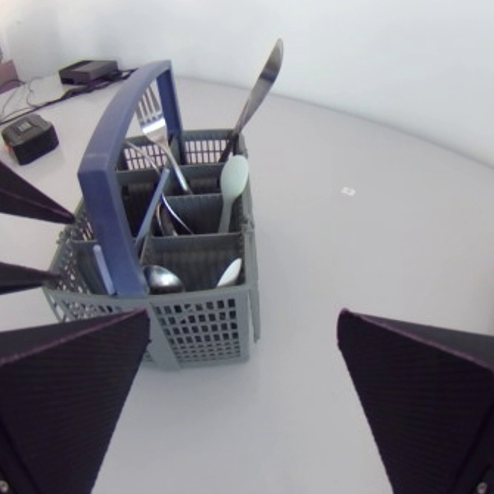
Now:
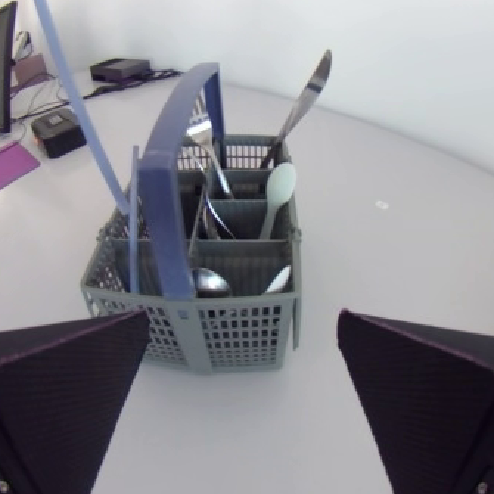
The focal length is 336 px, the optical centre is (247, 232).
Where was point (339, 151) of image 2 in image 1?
[305, 140]
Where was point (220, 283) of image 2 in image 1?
[172, 279]
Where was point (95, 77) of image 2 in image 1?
[64, 80]
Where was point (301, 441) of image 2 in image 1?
[271, 433]
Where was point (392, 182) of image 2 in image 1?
[359, 168]
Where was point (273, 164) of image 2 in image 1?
[231, 157]
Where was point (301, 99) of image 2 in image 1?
[255, 90]
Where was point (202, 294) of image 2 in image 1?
[156, 290]
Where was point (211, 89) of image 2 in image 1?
[165, 86]
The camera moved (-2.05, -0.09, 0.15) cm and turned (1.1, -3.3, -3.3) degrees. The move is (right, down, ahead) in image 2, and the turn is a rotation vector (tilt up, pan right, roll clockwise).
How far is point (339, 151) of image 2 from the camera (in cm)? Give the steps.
In image 1: (305, 140)
Lens distortion: small
With the camera's turn undone = (305, 140) rotated by (-1.1, 3.3, 3.3) degrees = (330, 150)
Parallax in x = 330 - 339 = -9 px, too small to triangulate
Depth ≈ 57.5 cm
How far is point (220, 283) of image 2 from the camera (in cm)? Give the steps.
In image 1: (172, 279)
Lens distortion: small
With the camera's turn undone = (172, 279) rotated by (-1.1, 3.3, 3.3) degrees = (189, 281)
Parallax in x = 189 - 220 = -31 px
Pixels from centre = 189 - 247 = -58 px
Depth = (focal length · move right - pixels from centre · move ahead) / parallax = (336 · (-2.05) - (-58) · 0.15) / (-31) = (-688.8 - (-8.7)) / (-31) = -680.1 / (-31) = 21.9 cm
